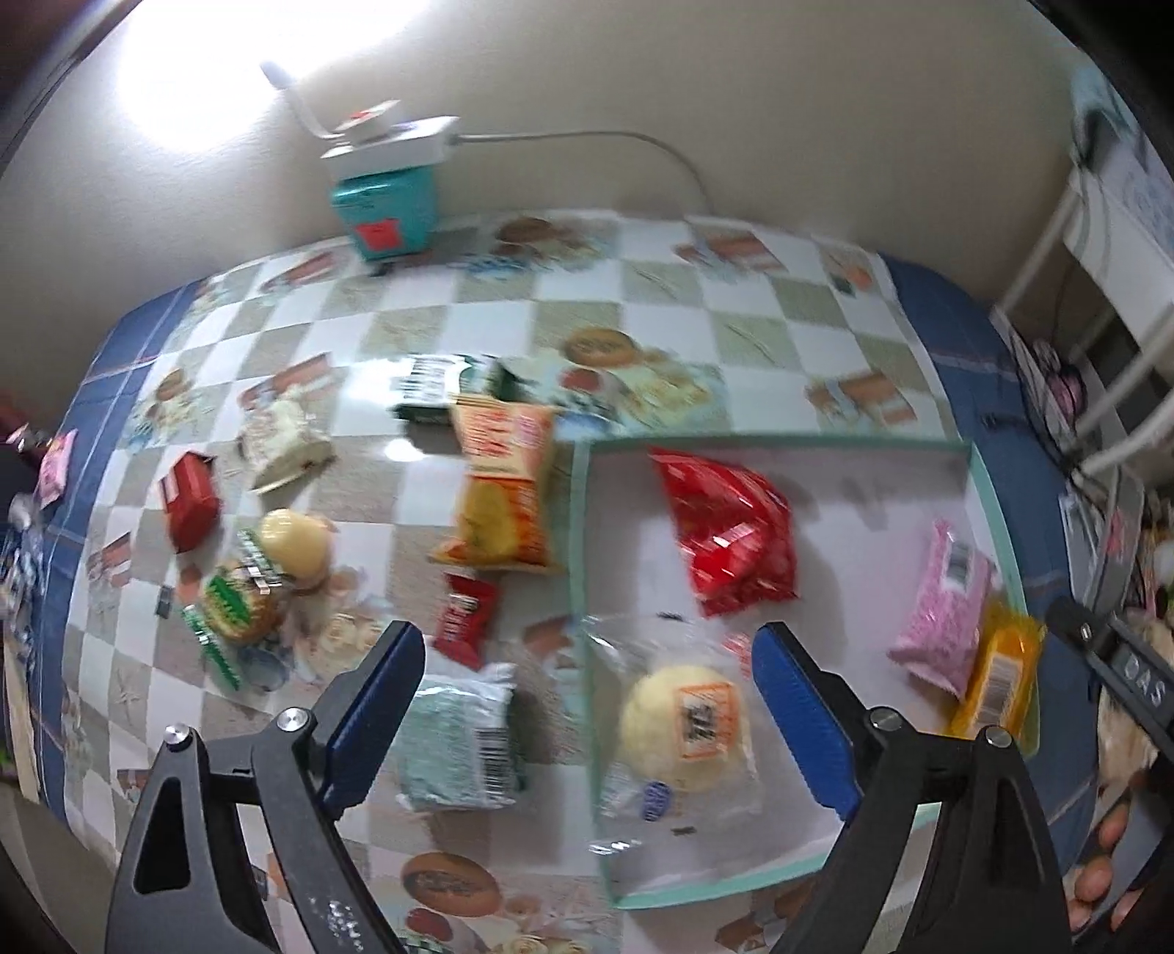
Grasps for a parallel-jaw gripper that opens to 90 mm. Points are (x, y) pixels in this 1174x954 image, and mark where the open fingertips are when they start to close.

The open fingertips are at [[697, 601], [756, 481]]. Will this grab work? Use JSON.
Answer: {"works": false, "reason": "finger_hits_object"}

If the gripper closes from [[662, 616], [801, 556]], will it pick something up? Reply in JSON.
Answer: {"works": true}

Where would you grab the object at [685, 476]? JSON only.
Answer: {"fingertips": [[655, 550], [795, 517]]}

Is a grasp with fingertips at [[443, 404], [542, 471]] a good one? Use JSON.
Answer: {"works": false, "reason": "too_narrow"}

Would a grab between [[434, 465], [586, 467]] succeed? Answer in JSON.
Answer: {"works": false, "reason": "blocked"}

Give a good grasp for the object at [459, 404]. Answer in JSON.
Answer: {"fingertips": [[434, 477], [541, 397]]}

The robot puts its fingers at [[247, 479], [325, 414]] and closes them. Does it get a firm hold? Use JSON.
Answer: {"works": true}

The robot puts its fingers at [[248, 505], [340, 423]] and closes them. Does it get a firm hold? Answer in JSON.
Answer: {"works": true}

